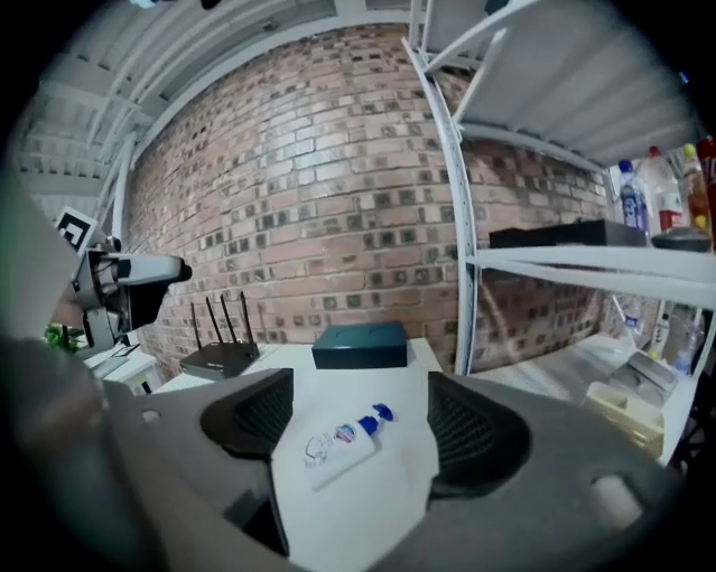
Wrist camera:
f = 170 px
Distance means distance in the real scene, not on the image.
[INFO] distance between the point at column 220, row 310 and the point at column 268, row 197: 0.512 m
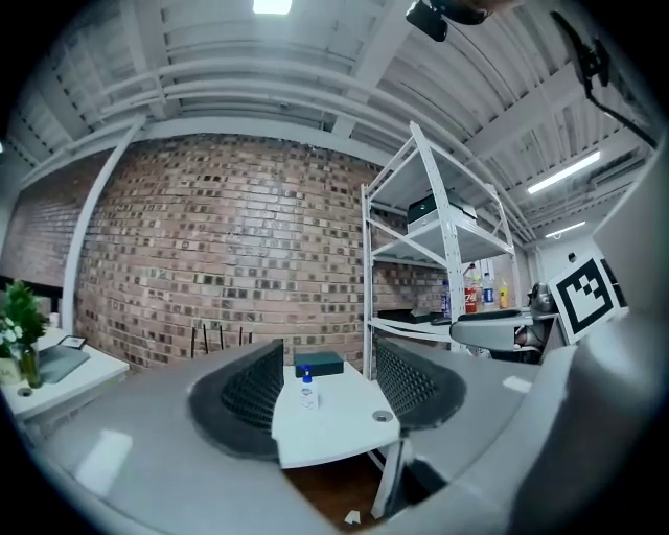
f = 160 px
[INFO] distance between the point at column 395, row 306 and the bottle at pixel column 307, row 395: 0.842 m
